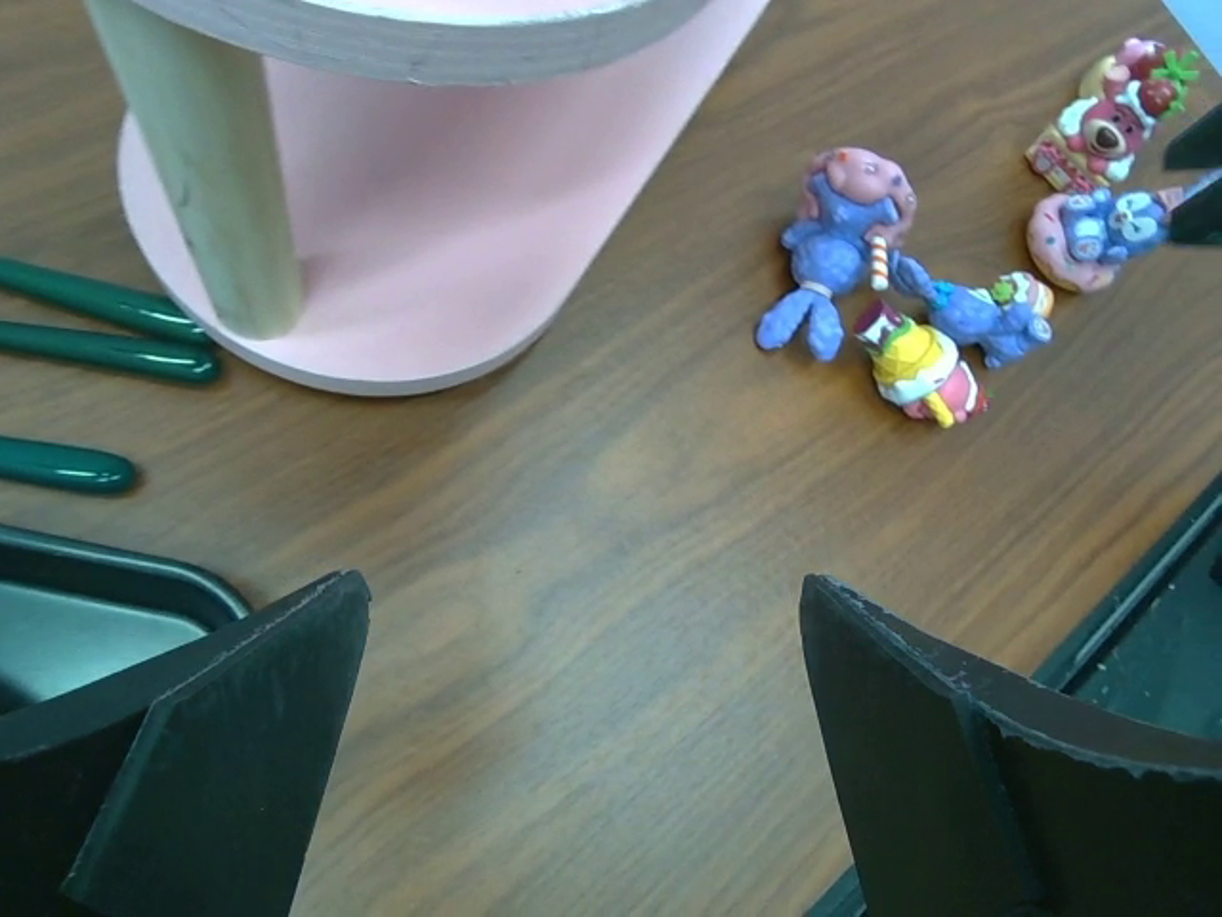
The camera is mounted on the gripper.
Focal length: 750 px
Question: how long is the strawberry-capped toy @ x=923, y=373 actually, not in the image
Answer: Approx. 0.068 metres.

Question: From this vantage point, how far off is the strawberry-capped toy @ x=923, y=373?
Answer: Approx. 0.343 metres.

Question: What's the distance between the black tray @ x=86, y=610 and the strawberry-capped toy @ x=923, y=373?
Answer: Approx. 0.345 metres.

